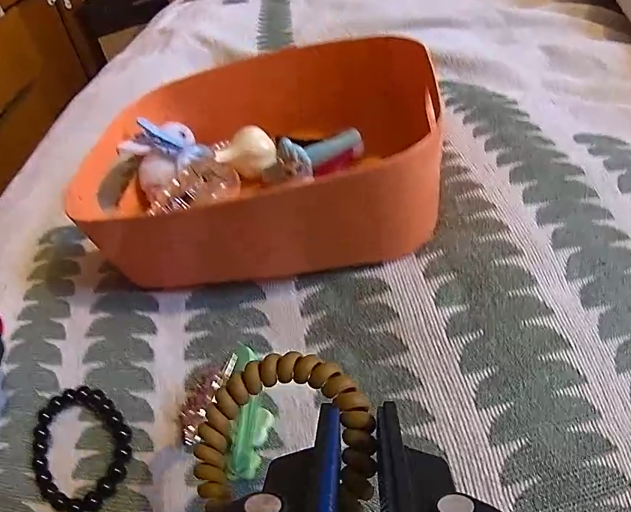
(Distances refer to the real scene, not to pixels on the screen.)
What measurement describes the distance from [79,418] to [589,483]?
23.7cm

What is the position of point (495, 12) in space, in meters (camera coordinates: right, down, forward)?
(0.188, -0.272, 0.428)

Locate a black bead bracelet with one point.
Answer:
[83,451]

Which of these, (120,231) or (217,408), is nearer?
(217,408)

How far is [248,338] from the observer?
8.90 inches

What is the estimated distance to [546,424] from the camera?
154 mm

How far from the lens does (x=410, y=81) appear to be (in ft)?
0.876

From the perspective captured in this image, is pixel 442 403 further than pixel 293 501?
Yes

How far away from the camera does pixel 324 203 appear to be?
18.9 cm

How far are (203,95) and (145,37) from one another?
0.428 m

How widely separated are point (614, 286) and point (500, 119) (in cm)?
14.1

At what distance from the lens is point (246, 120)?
1.043ft

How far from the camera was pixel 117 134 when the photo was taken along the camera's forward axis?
0.283 meters

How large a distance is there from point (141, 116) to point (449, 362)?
10.06 inches

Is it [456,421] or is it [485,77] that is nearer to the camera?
[456,421]

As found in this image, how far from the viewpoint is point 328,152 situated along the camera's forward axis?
0.799 feet

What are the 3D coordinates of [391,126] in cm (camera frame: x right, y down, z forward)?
(4.9, -8.6, 29.4)

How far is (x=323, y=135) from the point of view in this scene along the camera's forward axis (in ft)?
1.036

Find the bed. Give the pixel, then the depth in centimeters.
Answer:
[244, 234], 20.5 centimeters

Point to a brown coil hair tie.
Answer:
[259,413]
